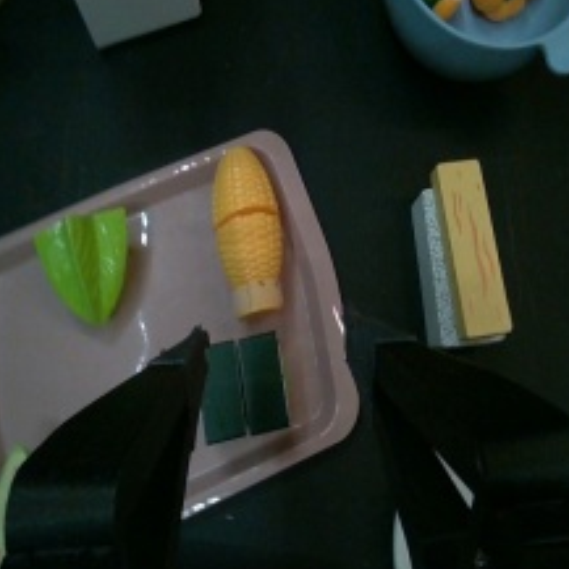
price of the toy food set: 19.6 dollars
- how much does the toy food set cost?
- the toy food set costs 19.6 dollars.
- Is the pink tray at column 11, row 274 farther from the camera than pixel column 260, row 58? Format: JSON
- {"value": false}
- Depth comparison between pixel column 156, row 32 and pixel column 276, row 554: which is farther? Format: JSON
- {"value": "pixel column 156, row 32"}
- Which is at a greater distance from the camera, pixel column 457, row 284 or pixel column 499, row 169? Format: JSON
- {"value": "pixel column 499, row 169"}
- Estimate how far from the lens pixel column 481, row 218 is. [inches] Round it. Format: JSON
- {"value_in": 9}
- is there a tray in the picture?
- yes, there's a tray on the dark surface.
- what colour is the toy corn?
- the toy corn is yellow-orange.
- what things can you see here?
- a tray, toy corn, a green toy piece, dark green blocks, a tan and grey block, a blue bowl or pot, and gripper fingers
